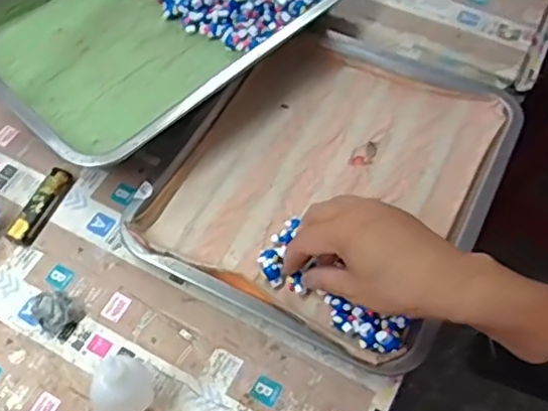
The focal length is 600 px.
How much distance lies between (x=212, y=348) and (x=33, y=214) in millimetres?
191

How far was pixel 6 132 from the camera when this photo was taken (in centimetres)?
54.5

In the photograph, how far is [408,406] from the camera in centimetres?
112.2

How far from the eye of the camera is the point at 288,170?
1.828 feet

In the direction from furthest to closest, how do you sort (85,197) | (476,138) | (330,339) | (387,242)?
(476,138) > (85,197) > (330,339) > (387,242)

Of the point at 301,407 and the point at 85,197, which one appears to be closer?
the point at 301,407

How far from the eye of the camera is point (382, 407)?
439mm

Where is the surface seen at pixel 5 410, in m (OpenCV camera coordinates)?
(-0.195, 0.148, 0.401)

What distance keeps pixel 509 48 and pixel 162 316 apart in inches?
16.23

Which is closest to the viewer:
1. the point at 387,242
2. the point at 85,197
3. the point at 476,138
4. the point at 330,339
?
the point at 387,242

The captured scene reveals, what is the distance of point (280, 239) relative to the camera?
1.633ft

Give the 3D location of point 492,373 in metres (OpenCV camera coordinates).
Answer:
(0.155, 0.123, 0.450)

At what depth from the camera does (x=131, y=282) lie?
472 millimetres

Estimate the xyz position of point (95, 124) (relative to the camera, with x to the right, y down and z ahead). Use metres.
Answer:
(-0.166, -0.075, 0.545)

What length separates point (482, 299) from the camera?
1.250 feet

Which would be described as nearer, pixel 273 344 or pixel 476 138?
pixel 273 344

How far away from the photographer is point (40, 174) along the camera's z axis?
0.520 metres

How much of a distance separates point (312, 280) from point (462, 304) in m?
0.116

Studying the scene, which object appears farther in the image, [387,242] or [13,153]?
[13,153]

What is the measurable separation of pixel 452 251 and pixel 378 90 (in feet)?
0.799

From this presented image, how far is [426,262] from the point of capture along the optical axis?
0.391 meters

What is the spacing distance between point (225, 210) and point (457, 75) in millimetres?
255

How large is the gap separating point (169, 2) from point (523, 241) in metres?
0.856
